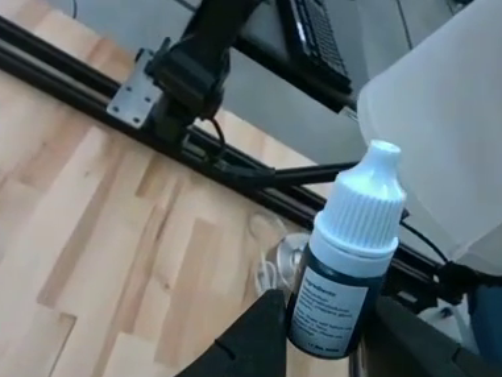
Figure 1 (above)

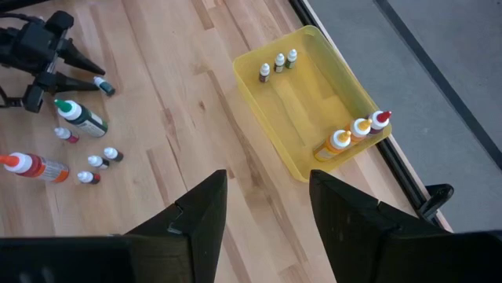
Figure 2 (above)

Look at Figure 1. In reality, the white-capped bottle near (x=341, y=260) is 0.7 inches wide.
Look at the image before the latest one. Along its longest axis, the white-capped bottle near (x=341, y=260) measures 1.9 inches.
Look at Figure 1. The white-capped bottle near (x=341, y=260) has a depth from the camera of 3.3 inches.
